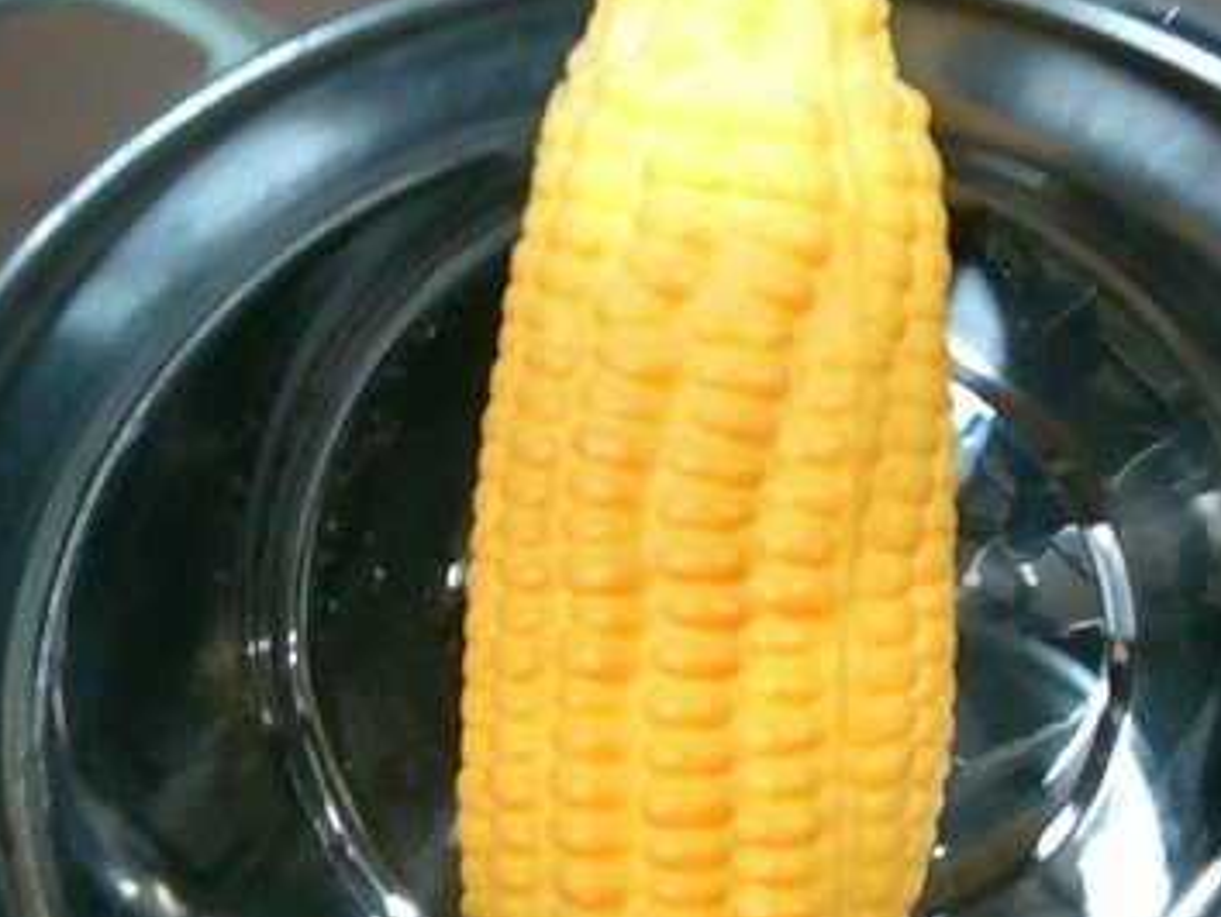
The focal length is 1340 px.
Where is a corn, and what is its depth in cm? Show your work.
Location: (712, 522)
Opposite edges: (480, 470), (952, 491)
Size in pixels = √((952 - 480)² + (491 - 470)²) = 472 px
Real size ≈ 4.4 cm
Distance = focal length × real size / size in pixels = 1340 × 4.4 / 472 = 12.5 cm
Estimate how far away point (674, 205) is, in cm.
11.4
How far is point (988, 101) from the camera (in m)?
0.147
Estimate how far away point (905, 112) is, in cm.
12.1
